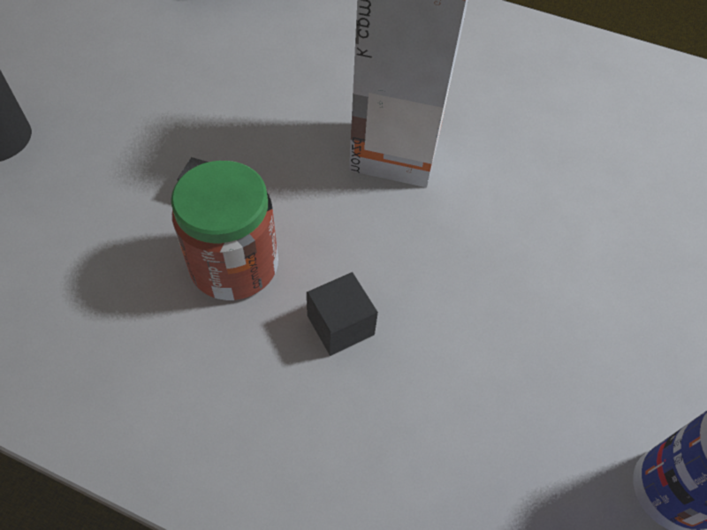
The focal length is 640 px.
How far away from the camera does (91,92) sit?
0.661 m

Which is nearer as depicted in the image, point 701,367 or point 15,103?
point 701,367

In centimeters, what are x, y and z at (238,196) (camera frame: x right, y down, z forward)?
(-8.5, -5.1, 47.1)

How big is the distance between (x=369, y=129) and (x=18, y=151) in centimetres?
34.0

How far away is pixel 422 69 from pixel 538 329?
232mm

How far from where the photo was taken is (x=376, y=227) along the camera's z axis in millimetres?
581

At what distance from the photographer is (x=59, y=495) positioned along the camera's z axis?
1.074 metres

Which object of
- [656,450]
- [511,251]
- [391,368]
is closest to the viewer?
[656,450]

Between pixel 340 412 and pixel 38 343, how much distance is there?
0.247m

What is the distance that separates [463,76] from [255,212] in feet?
1.134

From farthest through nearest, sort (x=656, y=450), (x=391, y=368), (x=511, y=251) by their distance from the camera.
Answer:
1. (x=511, y=251)
2. (x=391, y=368)
3. (x=656, y=450)

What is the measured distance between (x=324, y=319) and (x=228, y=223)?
10.1 cm

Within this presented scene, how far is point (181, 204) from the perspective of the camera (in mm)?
465

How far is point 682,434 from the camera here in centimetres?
40.8

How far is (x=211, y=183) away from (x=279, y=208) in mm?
119

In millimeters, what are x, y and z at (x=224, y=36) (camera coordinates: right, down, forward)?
(-145, -258, 718)

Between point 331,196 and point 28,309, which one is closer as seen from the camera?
point 28,309

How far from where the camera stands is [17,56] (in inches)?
27.05

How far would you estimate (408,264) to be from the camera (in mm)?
560

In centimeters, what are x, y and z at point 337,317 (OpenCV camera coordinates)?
(-1.2, 4.0, 48.2)

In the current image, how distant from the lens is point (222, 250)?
1.533ft

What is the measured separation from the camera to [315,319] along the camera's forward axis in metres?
0.504
